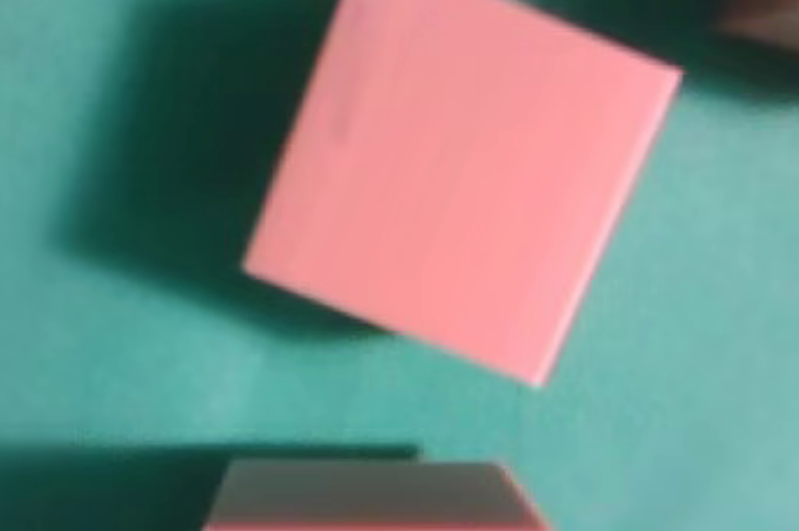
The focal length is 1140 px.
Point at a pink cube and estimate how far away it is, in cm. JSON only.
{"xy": [469, 145], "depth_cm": 10.2}
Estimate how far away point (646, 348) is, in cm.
13.6
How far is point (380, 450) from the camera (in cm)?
13.8
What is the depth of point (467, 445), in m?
0.138
